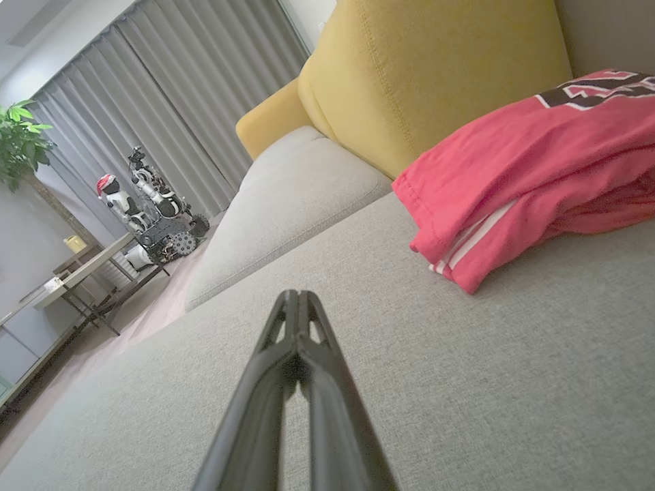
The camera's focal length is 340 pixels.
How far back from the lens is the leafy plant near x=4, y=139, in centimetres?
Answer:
256 cm
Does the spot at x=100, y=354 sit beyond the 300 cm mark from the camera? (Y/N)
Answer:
N
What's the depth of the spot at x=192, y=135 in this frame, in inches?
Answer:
139 in
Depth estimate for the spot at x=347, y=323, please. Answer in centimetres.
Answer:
29 cm
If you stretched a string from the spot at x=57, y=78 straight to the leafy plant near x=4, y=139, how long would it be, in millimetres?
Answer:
1000 mm
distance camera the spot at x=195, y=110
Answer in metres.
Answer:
3.46 m
